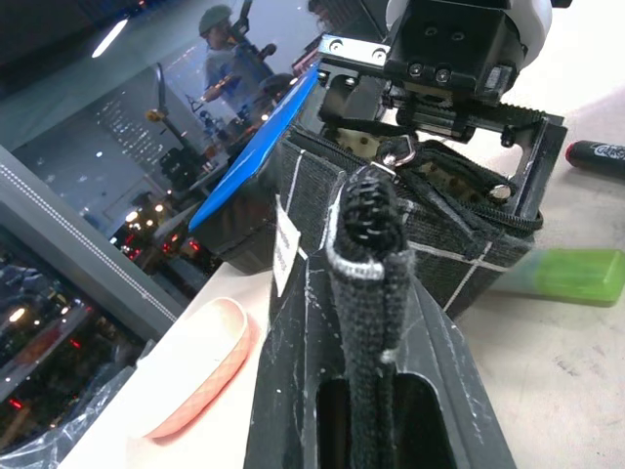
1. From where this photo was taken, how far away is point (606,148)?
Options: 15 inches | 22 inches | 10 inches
10 inches
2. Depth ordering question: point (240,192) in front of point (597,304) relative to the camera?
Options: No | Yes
No
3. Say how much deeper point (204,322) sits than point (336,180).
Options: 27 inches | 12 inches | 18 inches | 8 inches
12 inches
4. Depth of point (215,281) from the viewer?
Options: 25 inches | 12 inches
25 inches
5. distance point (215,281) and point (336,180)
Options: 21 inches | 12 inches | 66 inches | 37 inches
21 inches
